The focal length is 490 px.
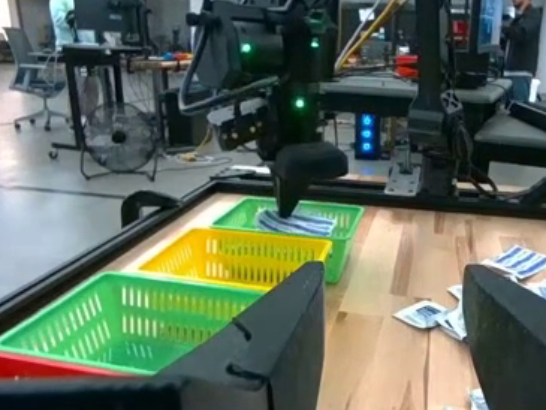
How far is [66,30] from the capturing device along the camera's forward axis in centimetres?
389.0

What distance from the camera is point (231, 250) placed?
52.6 cm

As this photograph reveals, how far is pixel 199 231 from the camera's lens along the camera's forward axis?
526 millimetres

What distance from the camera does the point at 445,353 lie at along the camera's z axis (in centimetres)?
39.1

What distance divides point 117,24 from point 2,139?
1970 mm

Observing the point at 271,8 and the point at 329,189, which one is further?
the point at 329,189

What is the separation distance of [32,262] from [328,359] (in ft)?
7.739

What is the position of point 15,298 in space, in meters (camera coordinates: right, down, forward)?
(-0.229, 0.085, 0.483)

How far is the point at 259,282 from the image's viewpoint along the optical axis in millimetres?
522

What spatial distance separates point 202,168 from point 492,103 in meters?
2.896

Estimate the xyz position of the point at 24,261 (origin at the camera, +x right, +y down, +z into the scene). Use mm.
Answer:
(-1139, 261, 2477)

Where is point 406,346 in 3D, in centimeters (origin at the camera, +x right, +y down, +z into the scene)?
(11.5, 12.2, 40.7)

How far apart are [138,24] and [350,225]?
384.0 cm

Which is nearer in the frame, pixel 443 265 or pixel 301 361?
pixel 301 361

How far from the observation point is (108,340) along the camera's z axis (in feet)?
1.394

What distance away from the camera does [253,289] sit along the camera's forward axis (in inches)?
15.46

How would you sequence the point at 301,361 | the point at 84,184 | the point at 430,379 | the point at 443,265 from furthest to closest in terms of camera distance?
the point at 84,184 > the point at 443,265 > the point at 430,379 > the point at 301,361

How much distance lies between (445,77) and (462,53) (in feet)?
1.958

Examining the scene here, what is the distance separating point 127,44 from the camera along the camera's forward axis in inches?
154.27

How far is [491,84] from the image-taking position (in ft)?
4.235

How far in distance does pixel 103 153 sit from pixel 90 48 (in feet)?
2.503

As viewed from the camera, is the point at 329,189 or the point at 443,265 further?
the point at 329,189

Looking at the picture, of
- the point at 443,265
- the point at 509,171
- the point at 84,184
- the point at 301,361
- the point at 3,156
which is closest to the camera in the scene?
the point at 301,361
